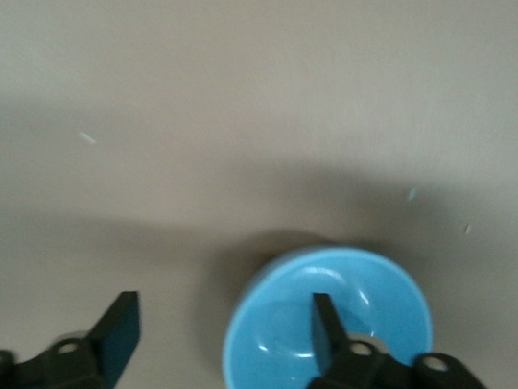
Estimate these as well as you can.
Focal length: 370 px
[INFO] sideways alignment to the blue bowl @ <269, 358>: Right: 2.4 centimeters
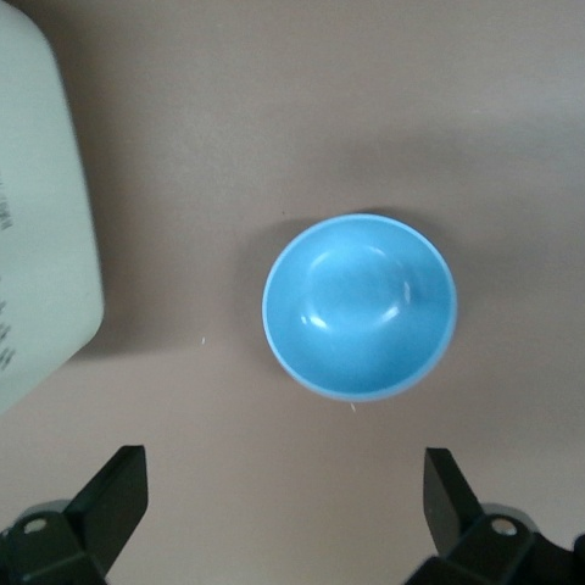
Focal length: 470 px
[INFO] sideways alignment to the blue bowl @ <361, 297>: Right: 4.6 centimeters
